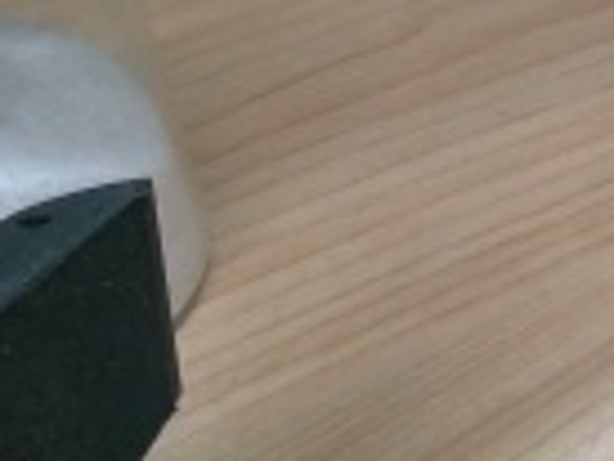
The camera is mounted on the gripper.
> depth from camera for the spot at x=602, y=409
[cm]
9.5cm.
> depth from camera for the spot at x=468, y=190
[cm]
12.1cm.
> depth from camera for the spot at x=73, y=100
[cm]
9.1cm.
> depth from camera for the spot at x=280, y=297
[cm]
11.3cm.
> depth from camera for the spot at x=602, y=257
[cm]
11.0cm.
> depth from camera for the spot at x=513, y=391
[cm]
9.9cm.
